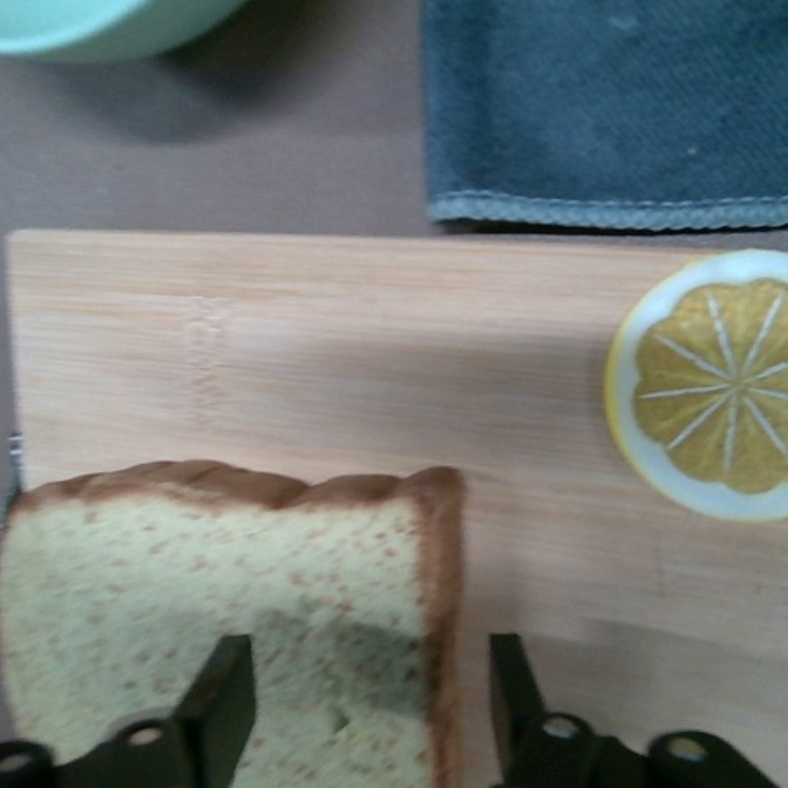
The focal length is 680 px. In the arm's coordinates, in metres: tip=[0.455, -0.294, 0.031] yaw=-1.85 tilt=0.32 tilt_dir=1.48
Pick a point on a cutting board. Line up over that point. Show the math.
Cutting board: pixel (312, 358)
Where the gripper would land: (370, 663)
Offset right in the image ≈ -0.023 m
Offset up in the image ≈ 0.072 m
Image right, in the arm's axes = (cos(yaw), sin(yaw)) = (cos(-1.85), sin(-1.85)) = (-0.276, -0.961)
Image up, in the arm's axes = (-sin(yaw), cos(yaw)) = (0.961, -0.276)
Move = offset right × image right + offset up × image up = -0.023 × (-0.276, -0.961) + 0.072 × (0.961, -0.276) = (0.076, 0.002) m
New position = tip + move = (0.455, -0.294) + (0.076, 0.002) = (0.531, -0.292) m
Distance to move = √(0.076² + 0.002²) = 0.076 m
Lined up before moving (within 0.02 m)? 0.076 ≥ 0.02, so no
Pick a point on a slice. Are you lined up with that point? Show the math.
Slice: pixel (138, 563)
Where the gripper would land: (370, 663)
Offset right in the image ≈ -0.061 m
Offset up in the image ≈ 0.021 m
Image right, in the arm's axes = (cos(yaw), sin(yaw)) = (cos(-1.85), sin(-1.85)) = (-0.276, -0.961)
Image up, in the arm's axes = (-sin(yaw), cos(yaw)) = (0.961, -0.276)
Move = offset right × image right + offset up × image up = -0.061 × (-0.276, -0.961) + 0.021 × (0.961, -0.276) = (0.037, 0.053) m
New position = tip + move = (0.455, -0.294) + (0.037, 0.053) = (0.492, -0.241) m
Distance to move = √(0.037² + 0.053²) = 0.065 m
Lined up (within 0.02 m)? 0.065 ≥ 0.02, so no
